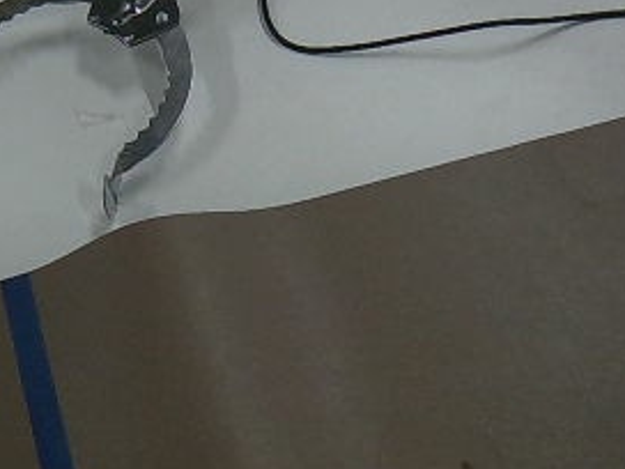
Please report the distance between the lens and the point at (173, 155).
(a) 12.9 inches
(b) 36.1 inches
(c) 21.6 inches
(c) 21.6 inches
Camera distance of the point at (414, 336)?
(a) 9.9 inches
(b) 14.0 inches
(b) 14.0 inches
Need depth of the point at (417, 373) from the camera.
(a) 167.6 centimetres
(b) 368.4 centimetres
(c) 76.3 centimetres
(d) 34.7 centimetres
(d) 34.7 centimetres
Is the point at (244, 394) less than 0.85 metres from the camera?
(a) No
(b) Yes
(b) Yes
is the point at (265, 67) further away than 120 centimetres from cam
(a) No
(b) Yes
(a) No
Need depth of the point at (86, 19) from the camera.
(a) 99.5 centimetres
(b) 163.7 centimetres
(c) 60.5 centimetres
(c) 60.5 centimetres
